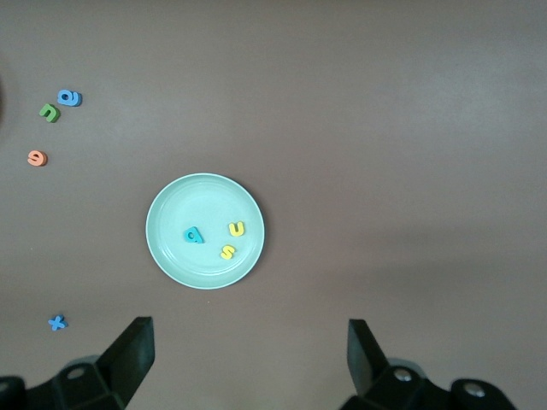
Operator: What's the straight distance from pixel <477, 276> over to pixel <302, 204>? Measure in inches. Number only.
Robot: 13.3
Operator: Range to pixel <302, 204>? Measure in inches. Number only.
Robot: 22.4
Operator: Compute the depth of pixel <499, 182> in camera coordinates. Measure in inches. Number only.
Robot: 22.0
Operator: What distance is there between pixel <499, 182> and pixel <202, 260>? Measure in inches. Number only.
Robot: 20.8
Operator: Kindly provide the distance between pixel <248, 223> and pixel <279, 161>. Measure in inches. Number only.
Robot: 4.6
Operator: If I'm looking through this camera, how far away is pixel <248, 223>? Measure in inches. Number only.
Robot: 22.3
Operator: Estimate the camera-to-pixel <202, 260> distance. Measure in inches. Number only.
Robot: 22.8
